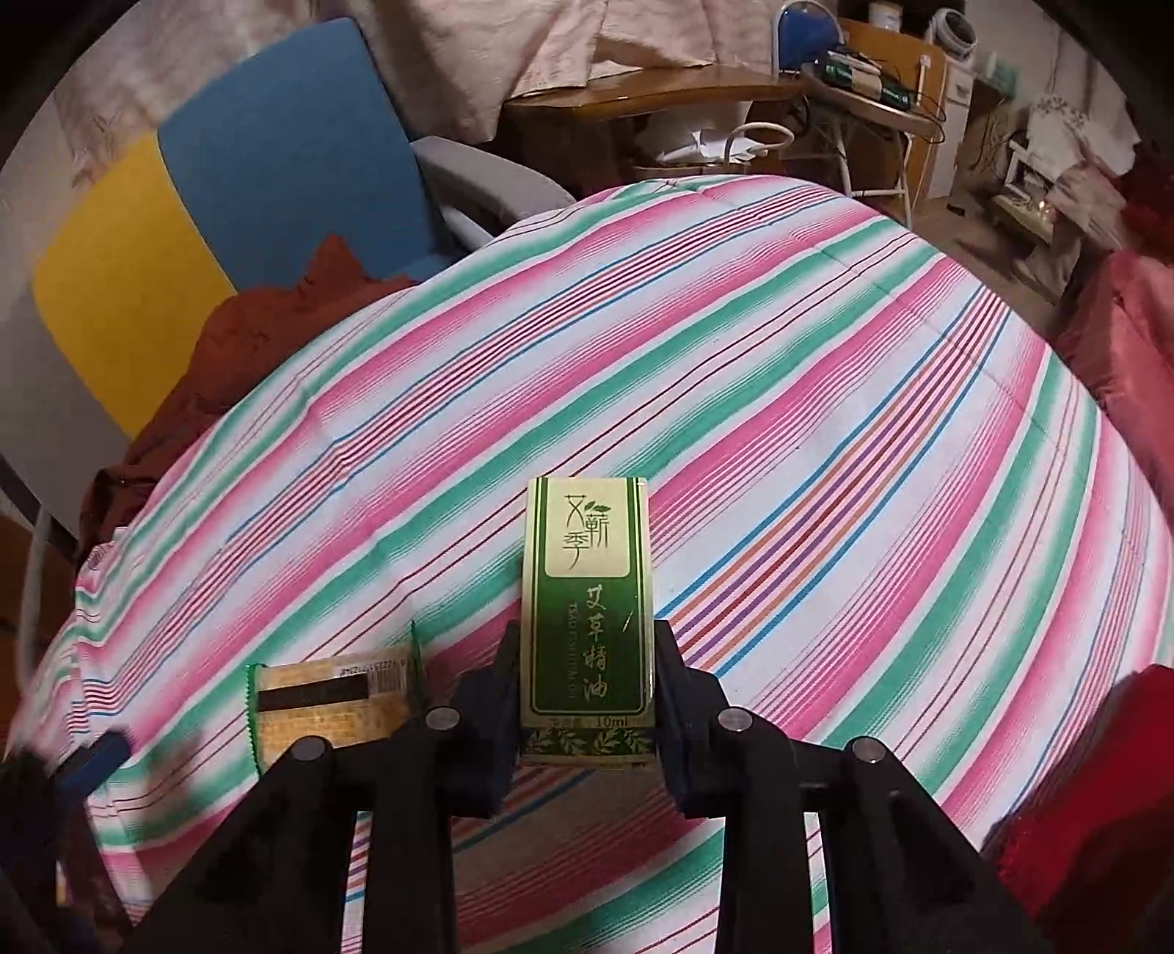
> Estimate the camera's range to the green box near (588,710). (Unit: cm)
Approx. 9.4 cm
> Not the length, the width: how wide is the green box near (588,710)? (Unit: cm)
Approx. 3.0 cm
